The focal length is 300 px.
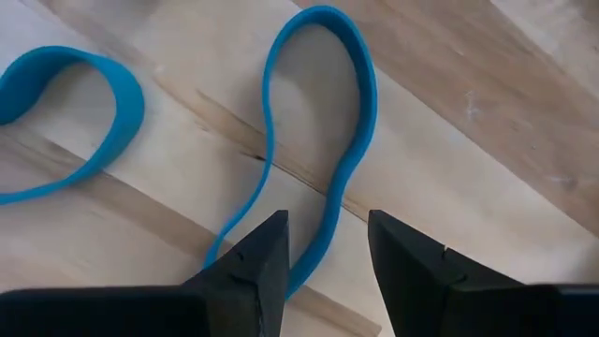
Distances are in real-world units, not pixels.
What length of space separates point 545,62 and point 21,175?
0.202 meters

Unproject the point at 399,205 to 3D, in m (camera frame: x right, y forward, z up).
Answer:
(0.037, 0.120, -0.015)

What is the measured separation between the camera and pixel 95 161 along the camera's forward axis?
103mm

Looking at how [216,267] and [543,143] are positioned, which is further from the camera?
[543,143]

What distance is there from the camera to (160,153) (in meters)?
0.110

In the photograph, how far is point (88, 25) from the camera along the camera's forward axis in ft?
0.335

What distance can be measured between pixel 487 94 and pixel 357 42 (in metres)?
0.056

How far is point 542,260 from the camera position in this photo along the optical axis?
0.129 metres

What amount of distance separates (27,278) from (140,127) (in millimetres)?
73

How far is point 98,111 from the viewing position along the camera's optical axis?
107 mm

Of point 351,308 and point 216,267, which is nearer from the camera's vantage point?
point 216,267

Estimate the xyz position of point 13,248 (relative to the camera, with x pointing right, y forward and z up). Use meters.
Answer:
(-0.109, 0.112, -0.030)

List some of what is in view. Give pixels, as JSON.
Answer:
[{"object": "blue rubber band", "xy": [318, 139]}]

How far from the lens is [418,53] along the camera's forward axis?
115 millimetres

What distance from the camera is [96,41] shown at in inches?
4.06

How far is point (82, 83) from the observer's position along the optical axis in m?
0.105

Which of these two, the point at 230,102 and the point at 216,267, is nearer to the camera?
the point at 216,267

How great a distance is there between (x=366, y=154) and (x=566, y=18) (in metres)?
0.094
